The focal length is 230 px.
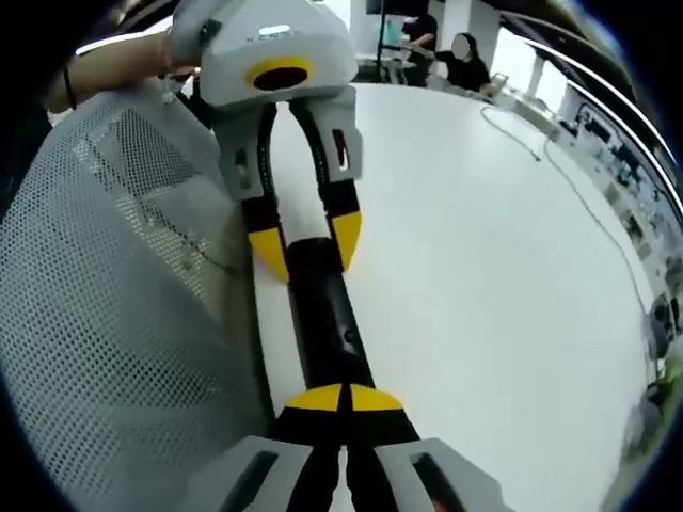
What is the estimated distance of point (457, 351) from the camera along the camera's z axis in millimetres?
148

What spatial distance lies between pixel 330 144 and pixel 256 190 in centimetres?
5.4

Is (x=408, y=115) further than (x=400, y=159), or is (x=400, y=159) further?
(x=408, y=115)

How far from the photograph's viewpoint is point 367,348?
0.494ft

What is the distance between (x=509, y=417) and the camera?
0.115m

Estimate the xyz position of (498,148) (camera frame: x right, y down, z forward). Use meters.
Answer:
(0.329, -0.265, 0.334)

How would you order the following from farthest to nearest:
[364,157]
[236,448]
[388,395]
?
[364,157] → [388,395] → [236,448]

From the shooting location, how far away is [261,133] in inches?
4.42

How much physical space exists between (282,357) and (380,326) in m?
0.073

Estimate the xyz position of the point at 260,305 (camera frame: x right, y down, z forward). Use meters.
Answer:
(-0.063, 0.024, 0.166)

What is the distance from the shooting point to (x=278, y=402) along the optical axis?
13.0 cm

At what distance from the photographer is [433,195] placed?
0.233m

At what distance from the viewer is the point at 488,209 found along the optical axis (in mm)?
227

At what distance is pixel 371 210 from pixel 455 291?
0.363 feet

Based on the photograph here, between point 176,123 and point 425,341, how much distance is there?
0.989 ft

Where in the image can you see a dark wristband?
(68, 85)

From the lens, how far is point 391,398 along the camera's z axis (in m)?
0.085

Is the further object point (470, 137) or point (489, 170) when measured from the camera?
point (470, 137)
